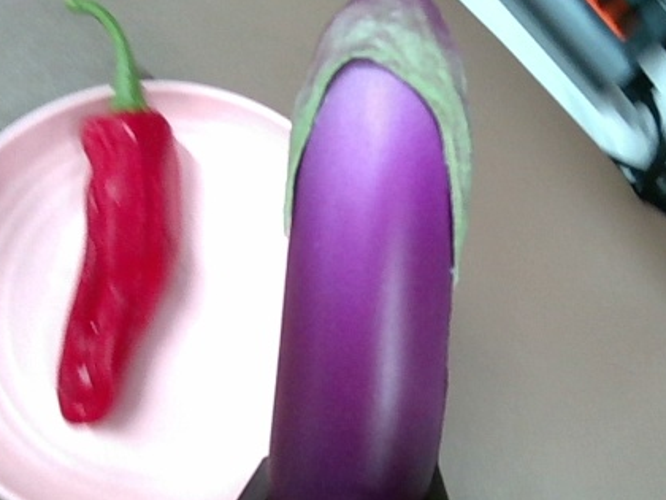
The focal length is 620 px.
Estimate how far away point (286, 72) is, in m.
0.312
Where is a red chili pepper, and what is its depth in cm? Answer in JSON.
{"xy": [116, 267], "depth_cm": 25.1}
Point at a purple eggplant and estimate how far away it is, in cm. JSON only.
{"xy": [368, 373], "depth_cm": 11.6}
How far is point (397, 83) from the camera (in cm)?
11.0
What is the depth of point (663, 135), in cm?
35.2
